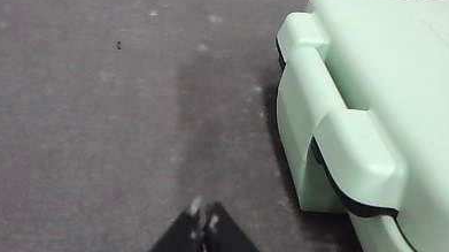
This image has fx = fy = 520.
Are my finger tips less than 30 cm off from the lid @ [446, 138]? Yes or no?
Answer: Yes.
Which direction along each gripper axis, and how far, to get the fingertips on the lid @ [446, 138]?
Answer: 10.8 cm to the right / 3.0 cm down / 11.0 cm forward.
